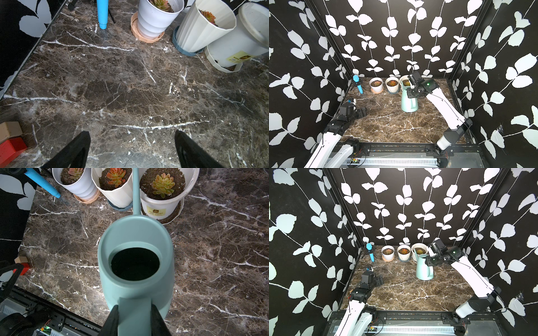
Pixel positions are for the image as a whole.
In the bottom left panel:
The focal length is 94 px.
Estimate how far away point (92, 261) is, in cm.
41.7
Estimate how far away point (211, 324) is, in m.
0.330
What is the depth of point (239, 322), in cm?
31.6
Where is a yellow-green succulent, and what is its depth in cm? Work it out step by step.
Position in the image: (163, 185)
Opposite edges: (152, 187), (172, 181)
Size in pixels = sqrt((172 - 152)**2 + (187 - 181)**2) = 21 px
Real size ~ 5.9 cm
Depth = focal length * real size / size in pixels = 94 * 5.9 / 21 = 26.4 cm
